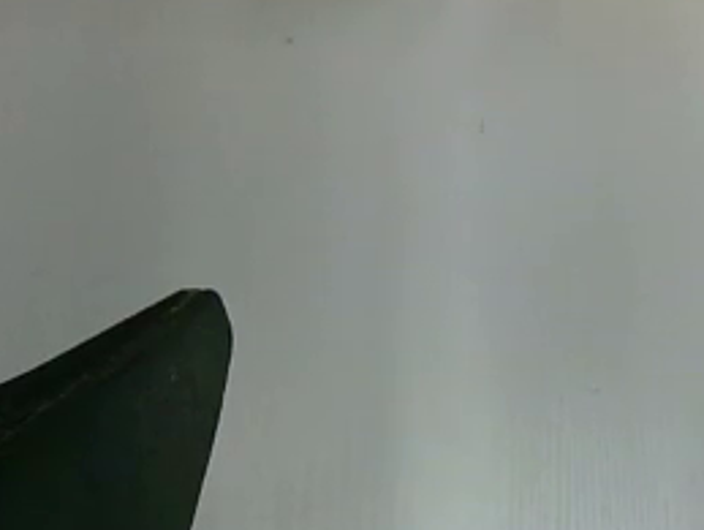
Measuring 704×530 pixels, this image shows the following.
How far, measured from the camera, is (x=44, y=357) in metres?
0.39

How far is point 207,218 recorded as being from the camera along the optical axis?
0.41m

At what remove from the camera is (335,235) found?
0.42 meters

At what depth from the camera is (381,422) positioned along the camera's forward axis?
0.41 metres

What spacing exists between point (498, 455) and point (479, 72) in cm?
15.8

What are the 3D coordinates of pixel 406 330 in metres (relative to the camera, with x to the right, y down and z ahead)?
(0.022, 0.025, 0.419)

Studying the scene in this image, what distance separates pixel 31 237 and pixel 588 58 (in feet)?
0.78

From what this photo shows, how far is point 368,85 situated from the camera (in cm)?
43.4

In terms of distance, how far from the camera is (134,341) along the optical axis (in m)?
0.13

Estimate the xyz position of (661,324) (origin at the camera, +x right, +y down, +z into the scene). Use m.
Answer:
(0.131, 0.026, 0.440)

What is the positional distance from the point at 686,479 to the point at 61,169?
0.27 meters

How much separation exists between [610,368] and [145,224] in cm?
19.2

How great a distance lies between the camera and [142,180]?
0.41 m

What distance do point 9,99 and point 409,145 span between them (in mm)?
150

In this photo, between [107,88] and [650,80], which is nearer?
[107,88]

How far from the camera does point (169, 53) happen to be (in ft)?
1.38

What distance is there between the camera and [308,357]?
0.41 meters

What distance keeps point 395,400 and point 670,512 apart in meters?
0.12

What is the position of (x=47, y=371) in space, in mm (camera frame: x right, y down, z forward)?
(-32, 11, 120)
